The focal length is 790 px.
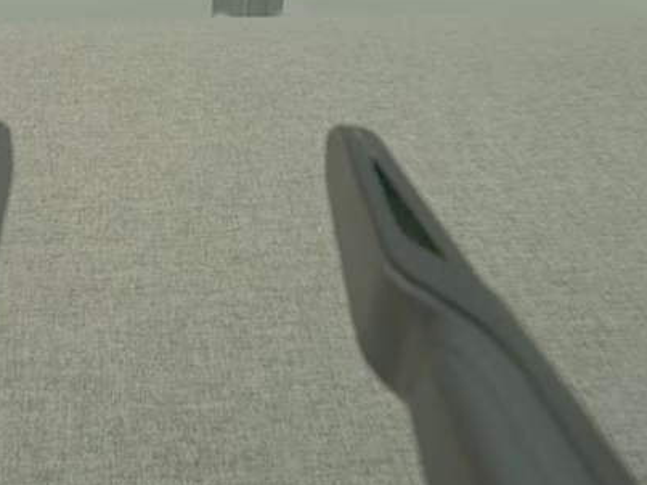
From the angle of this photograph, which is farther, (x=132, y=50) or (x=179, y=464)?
(x=132, y=50)

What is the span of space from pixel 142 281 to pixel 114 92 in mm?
144

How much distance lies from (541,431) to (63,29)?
0.436 metres

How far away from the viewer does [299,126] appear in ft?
1.240

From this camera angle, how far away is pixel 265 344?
0.273m

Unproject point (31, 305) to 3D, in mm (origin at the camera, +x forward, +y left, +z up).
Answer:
(268, 102, -24)

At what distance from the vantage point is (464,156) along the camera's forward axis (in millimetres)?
374

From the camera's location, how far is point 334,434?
0.833 ft

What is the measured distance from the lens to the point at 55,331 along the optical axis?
262mm

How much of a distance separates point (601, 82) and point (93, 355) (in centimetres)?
32.4

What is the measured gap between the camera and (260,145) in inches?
14.27

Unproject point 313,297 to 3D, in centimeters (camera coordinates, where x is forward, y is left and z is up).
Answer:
(29.3, 0.4, -1.9)

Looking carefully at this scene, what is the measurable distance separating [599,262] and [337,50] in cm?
19.5

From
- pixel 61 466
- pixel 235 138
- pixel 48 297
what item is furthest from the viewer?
pixel 235 138

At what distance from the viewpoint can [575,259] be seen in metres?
0.329

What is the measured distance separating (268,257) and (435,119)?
13.7cm

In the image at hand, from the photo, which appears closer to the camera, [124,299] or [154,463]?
[154,463]

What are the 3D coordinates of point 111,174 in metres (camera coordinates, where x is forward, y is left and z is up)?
(0.331, 0.091, 0.029)

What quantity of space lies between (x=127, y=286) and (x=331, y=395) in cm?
8.0

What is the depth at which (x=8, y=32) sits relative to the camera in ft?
1.458

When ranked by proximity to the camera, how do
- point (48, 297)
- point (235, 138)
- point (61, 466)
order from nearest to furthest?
point (61, 466) < point (48, 297) < point (235, 138)

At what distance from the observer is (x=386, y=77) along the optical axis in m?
0.432

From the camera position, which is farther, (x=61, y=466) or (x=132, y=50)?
(x=132, y=50)
